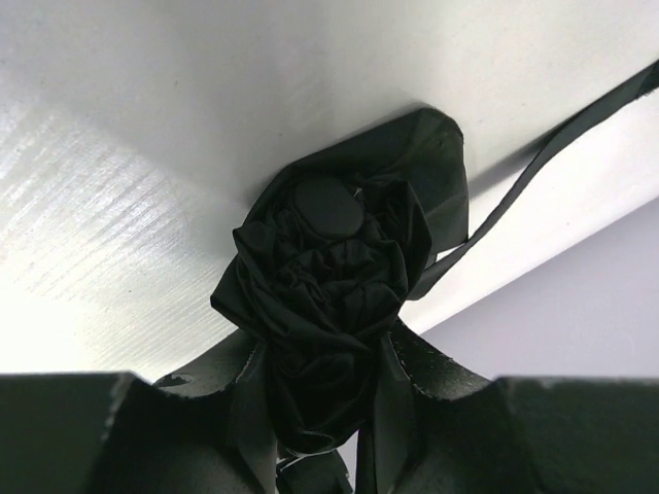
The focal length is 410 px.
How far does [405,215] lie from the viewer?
117 millimetres

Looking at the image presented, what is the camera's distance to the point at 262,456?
7.8 centimetres

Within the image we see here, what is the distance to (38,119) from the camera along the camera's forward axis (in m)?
0.066

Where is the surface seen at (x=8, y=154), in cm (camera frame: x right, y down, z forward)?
(-5.6, -1.7, 6.9)

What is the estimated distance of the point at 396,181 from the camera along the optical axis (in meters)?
0.117

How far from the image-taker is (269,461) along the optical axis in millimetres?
87

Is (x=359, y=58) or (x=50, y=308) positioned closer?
(x=359, y=58)

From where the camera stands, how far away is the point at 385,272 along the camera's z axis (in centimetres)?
11.0

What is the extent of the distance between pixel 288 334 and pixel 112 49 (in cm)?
6.8

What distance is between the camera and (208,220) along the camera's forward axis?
0.109 m

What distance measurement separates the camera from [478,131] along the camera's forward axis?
12.7 cm

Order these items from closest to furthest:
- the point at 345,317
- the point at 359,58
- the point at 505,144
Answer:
the point at 359,58 < the point at 345,317 < the point at 505,144

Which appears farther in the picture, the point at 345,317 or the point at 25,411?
the point at 345,317

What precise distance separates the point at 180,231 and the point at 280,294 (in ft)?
0.107

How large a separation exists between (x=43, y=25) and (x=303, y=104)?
0.046 m

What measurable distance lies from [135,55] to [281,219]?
54 mm

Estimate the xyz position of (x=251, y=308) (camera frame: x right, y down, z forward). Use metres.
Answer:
(-0.021, 0.014, 0.106)
